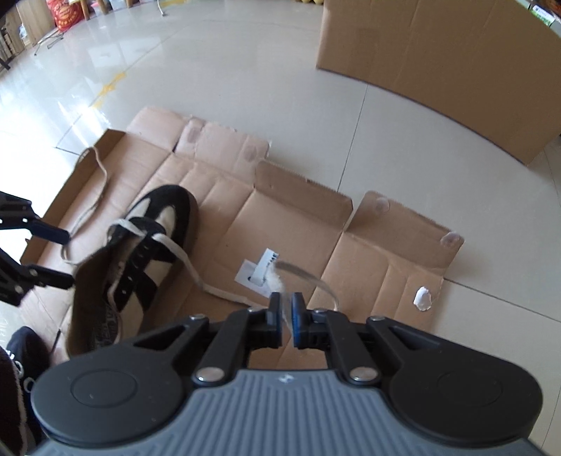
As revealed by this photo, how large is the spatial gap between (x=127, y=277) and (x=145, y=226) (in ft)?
0.226

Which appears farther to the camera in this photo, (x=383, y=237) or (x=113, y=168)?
(x=113, y=168)

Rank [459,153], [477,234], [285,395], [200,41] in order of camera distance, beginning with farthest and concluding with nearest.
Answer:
[200,41] > [459,153] > [477,234] > [285,395]

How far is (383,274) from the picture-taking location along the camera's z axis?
307mm

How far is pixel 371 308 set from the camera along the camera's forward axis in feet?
0.955

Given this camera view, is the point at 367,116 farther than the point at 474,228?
Yes

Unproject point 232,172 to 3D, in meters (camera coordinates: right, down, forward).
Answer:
(-0.079, -0.087, 0.350)

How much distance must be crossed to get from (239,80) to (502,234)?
22.73 inches

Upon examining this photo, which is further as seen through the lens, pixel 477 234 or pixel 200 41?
pixel 200 41

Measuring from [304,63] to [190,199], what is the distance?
0.409m

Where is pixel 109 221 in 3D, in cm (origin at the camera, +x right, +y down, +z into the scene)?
(-26.3, -1.9, 31.8)

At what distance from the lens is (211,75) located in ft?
1.503

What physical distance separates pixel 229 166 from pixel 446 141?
402mm

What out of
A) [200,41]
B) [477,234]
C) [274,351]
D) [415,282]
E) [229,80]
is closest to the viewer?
[274,351]

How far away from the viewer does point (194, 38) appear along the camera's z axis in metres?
0.540

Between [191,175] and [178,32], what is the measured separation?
0.611 metres

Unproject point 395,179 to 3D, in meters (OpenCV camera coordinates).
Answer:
(0.163, -0.084, 0.371)

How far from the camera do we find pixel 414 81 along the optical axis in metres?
0.409

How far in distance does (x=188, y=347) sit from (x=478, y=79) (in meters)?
0.567

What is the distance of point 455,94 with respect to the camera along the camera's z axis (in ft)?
1.265

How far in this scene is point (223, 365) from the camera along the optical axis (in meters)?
0.060

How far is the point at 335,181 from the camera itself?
36.3 cm

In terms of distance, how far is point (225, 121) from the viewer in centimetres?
40.2
